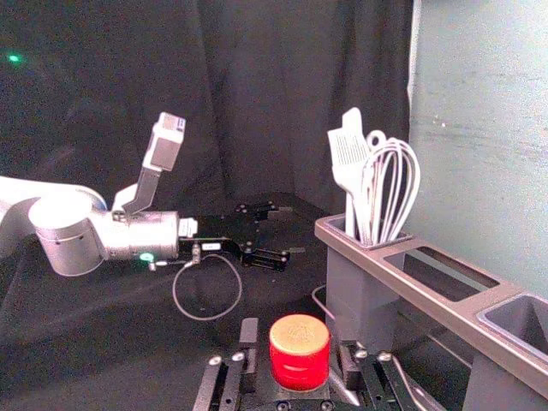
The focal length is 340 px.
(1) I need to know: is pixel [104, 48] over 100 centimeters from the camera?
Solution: no
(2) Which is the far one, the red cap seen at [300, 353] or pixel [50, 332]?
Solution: pixel [50, 332]
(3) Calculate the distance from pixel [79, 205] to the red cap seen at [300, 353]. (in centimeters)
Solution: 32.6 centimeters
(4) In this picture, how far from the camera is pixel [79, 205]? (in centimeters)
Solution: 36.3 centimeters
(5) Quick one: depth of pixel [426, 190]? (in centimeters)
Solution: 86.8 centimeters
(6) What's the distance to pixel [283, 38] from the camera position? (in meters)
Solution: 0.771 meters
